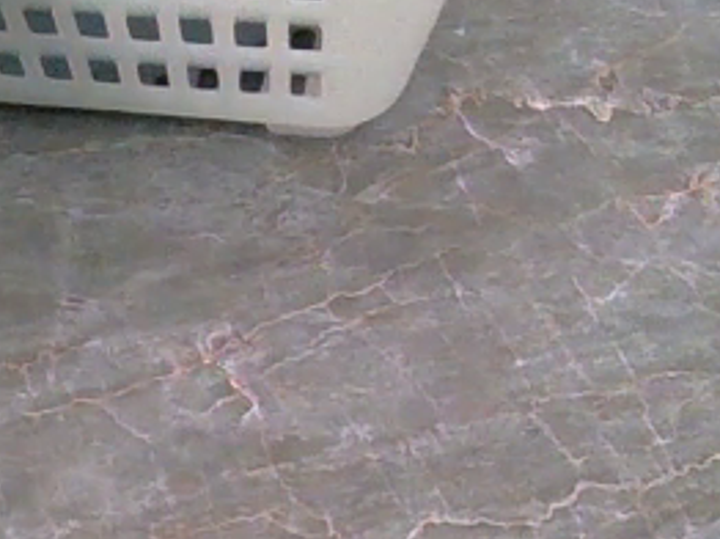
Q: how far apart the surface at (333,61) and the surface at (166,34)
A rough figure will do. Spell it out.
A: Three centimetres
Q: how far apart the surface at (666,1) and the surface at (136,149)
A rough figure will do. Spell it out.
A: Fourteen centimetres
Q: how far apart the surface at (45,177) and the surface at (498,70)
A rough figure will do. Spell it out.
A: Eleven centimetres
